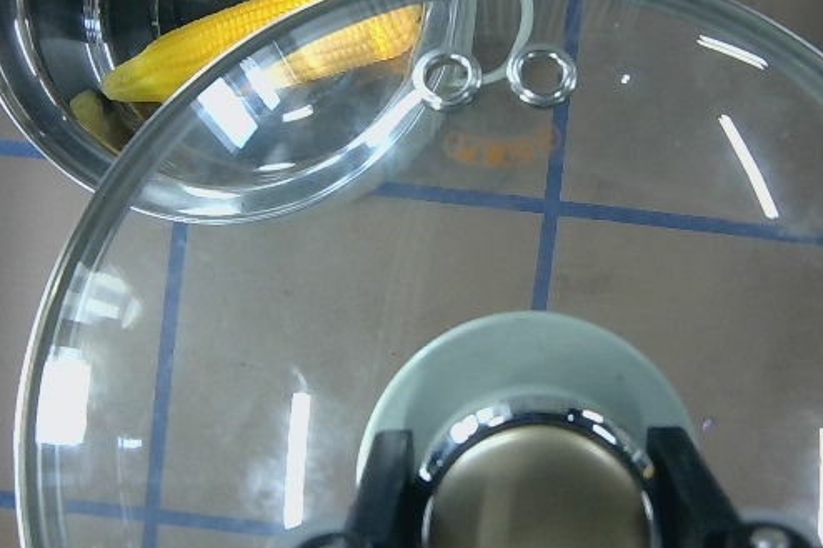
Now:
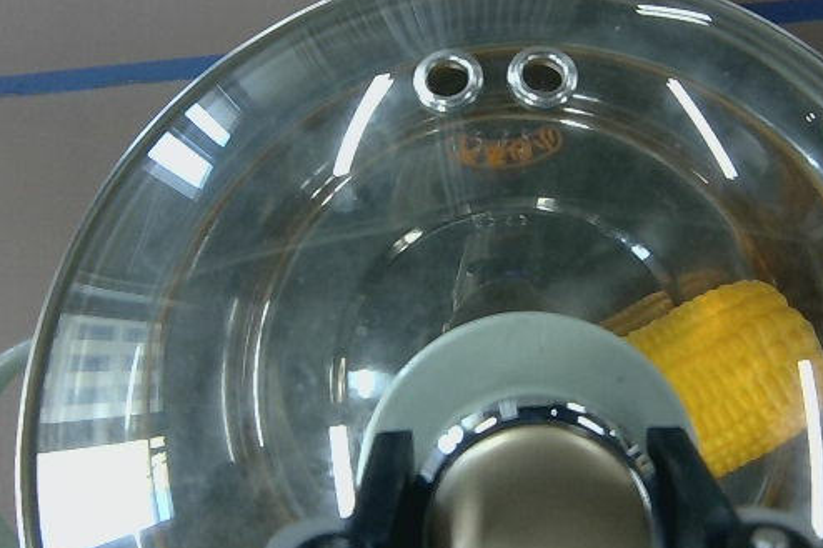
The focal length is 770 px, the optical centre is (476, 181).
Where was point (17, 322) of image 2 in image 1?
out of view
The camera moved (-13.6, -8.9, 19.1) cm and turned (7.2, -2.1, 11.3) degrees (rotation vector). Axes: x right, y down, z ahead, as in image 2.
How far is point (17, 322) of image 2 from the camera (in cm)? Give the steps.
Same point in image 1: out of view, so can't triangulate
Depth ≈ 33.0 cm
